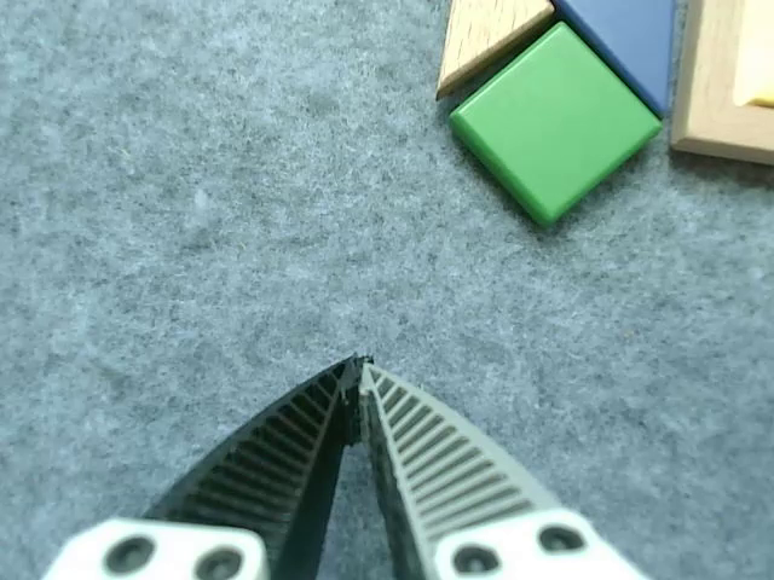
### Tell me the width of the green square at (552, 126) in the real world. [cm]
3.5

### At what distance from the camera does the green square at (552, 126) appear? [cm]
12.7

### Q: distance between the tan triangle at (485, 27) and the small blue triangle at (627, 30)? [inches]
1.3

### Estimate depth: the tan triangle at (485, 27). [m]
0.129

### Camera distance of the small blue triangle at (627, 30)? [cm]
12.8

